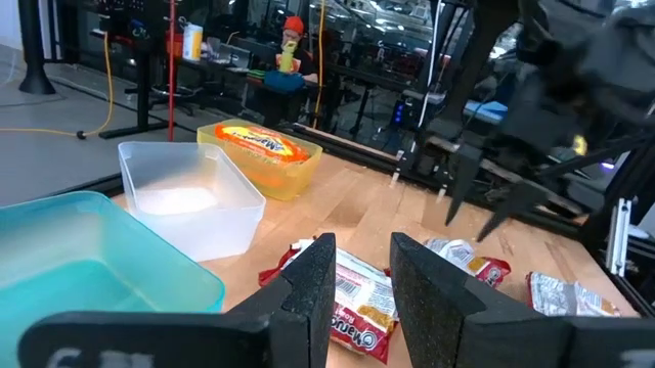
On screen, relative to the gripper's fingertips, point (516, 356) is lower.
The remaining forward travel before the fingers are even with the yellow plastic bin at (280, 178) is 15.0 inches.
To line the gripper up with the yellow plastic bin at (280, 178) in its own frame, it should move 3.4 inches left and 4.1 inches down.
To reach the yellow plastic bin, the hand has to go left.
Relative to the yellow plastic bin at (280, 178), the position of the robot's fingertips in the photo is lower.
